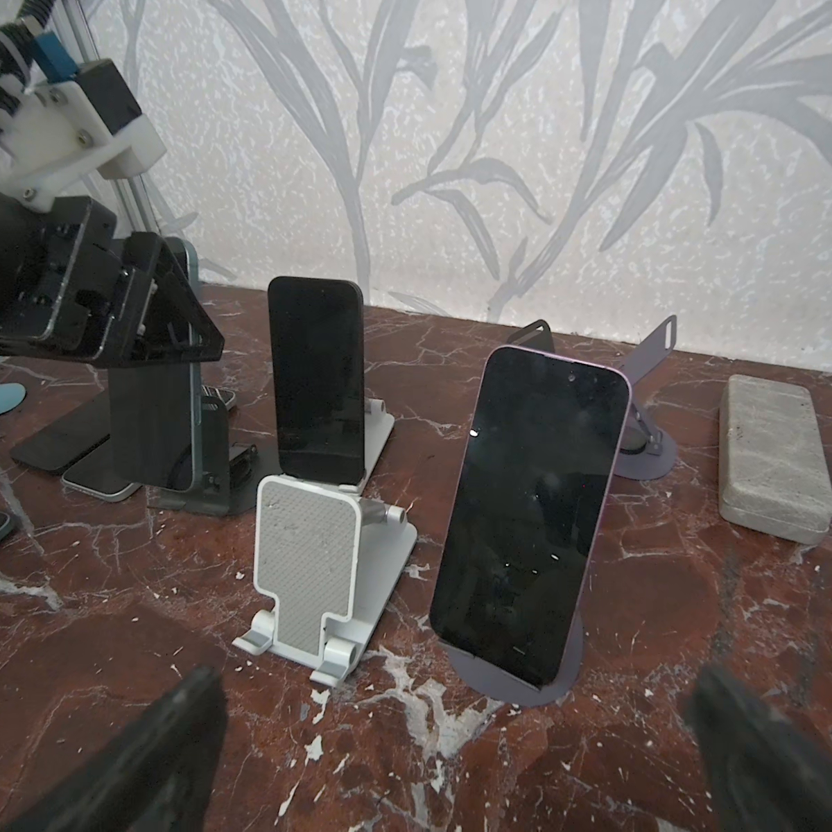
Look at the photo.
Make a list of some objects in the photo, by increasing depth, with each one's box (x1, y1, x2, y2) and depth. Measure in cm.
1. black smartphone: [430, 346, 631, 687], 22.1 cm
2. white phone stand: [233, 476, 417, 686], 25.2 cm
3. purple phone stand: [440, 612, 583, 707], 26.7 cm
4. black smartphone: [108, 238, 203, 491], 32.0 cm
5. black smartphone: [268, 277, 366, 485], 33.6 cm
6. black smartphone: [62, 441, 139, 502], 39.8 cm
7. black phone stand: [148, 389, 281, 517], 39.9 cm
8. black phone stand: [505, 315, 677, 480], 41.3 cm
9. black smartphone: [10, 392, 110, 475], 42.9 cm
10. white phone stand: [337, 398, 395, 494], 43.9 cm

